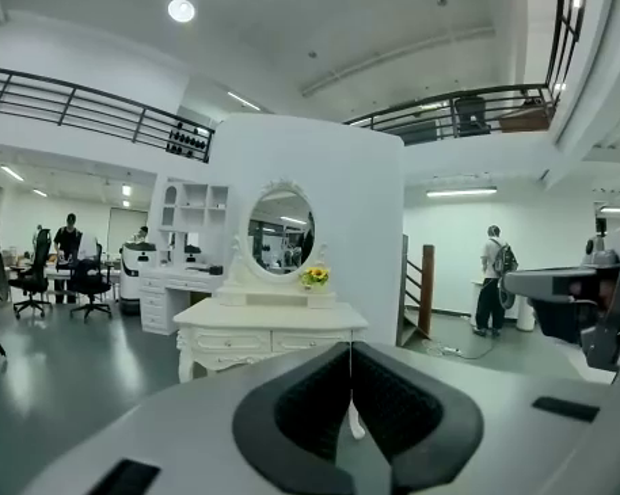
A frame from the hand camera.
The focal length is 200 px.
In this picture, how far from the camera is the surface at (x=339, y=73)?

~4.74 m.

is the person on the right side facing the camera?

no, they have their back turned to the camera.

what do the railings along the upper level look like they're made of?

they look like they're made of dark painted metal.

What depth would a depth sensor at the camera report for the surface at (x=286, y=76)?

~5.07 m.

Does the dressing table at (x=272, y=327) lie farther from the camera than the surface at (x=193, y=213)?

No.

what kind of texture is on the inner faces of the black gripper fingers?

they have a bumpy, grid-like texture.

